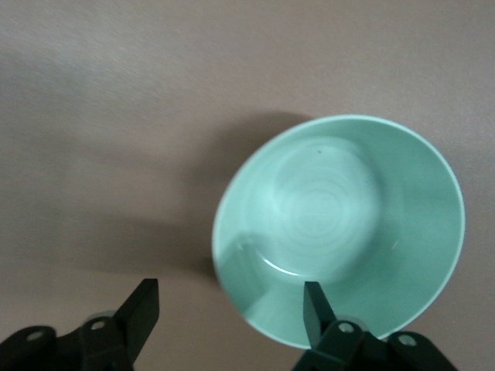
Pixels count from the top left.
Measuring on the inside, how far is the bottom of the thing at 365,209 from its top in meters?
0.042 m.
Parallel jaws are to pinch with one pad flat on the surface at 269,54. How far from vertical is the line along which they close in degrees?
0 deg.
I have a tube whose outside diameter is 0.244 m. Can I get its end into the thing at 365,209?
No.
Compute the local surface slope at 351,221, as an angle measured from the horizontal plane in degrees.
1 deg.
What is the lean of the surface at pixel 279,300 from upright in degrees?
17 deg.
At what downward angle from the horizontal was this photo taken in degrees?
76 deg.
